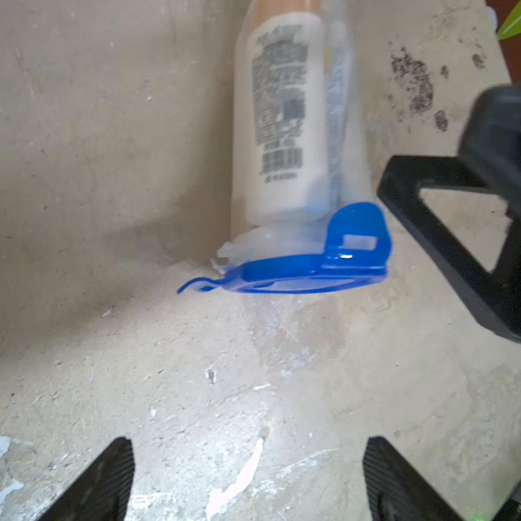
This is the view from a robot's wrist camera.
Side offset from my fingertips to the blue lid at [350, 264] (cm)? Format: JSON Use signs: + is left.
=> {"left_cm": -4.2}
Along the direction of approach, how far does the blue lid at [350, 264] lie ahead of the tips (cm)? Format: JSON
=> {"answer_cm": 6.2}
